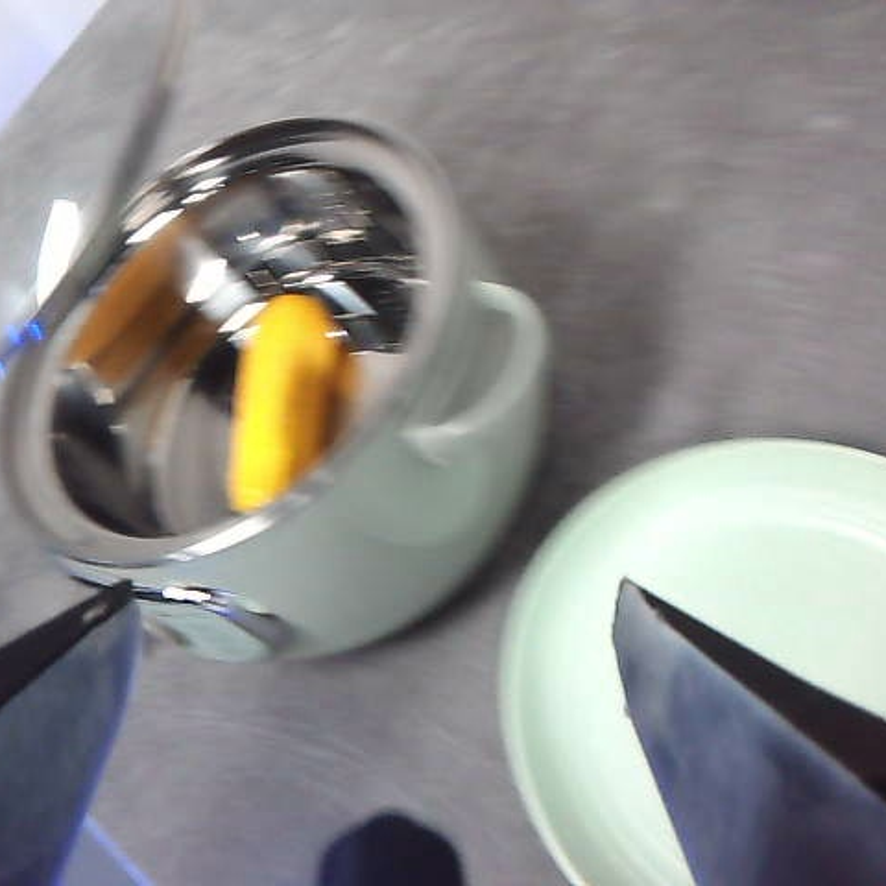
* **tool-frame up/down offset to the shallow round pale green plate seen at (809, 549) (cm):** 8.9 down
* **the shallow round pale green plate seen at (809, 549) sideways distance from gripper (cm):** 17.3 to the right
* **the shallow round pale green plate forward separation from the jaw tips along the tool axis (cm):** 18.1
